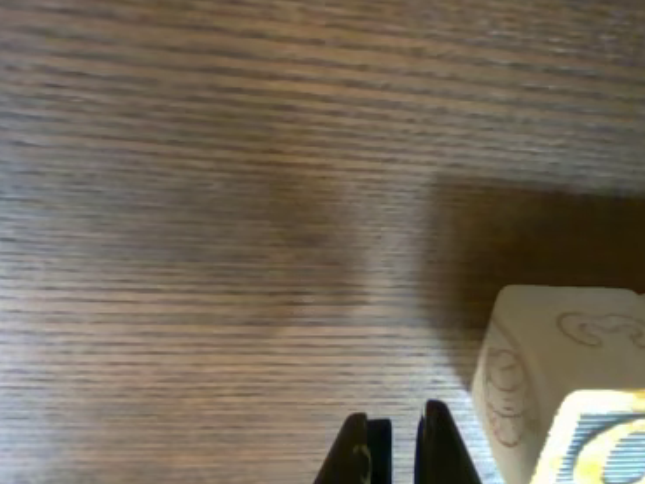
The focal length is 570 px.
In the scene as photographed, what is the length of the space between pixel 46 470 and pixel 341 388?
0.063 meters

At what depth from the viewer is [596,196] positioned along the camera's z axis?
0.100 m

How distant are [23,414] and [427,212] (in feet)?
0.284

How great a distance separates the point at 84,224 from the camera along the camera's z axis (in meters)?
0.098

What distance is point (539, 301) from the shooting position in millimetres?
103

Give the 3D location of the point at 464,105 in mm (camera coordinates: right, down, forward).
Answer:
(23, -22, 91)

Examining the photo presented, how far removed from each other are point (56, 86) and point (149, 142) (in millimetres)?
15

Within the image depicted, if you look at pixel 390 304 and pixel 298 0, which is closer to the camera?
pixel 298 0

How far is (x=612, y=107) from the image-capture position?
9.2 centimetres

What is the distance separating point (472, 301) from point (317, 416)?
41mm

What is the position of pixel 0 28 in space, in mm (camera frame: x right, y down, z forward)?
(-45, -30, 84)

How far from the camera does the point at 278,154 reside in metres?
0.094

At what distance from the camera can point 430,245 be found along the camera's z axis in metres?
0.103

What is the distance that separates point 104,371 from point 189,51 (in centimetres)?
6.2

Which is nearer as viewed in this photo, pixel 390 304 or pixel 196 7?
pixel 196 7

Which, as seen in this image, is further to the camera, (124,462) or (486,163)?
(124,462)

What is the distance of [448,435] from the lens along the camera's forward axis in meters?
0.081

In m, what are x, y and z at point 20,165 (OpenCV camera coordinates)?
(-0.046, -0.012, 0.093)

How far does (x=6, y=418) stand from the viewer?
0.115m

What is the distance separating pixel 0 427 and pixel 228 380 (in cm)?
4.5

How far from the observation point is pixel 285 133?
0.092 metres
